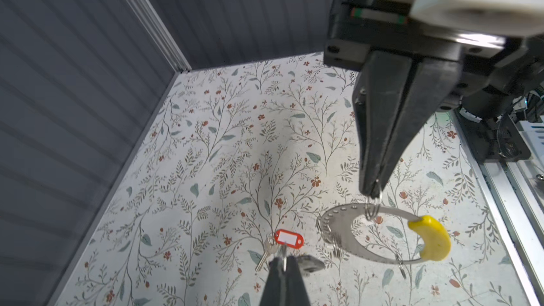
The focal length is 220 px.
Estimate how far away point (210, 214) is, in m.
0.410
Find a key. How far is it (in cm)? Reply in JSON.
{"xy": [271, 246], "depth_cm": 35.1}
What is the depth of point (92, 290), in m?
0.382
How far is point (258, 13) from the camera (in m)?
0.609
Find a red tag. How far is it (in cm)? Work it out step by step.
Pixel: (288, 238)
Edge pixels: (274, 234), (303, 243)
Apparent size = √((303 − 274)² + (243 − 234)²) = 30 px
Real size ≈ 4.9 cm
Depth = focal length × real size / apparent size = 220 × 4.9 / 30 = 35.9 cm
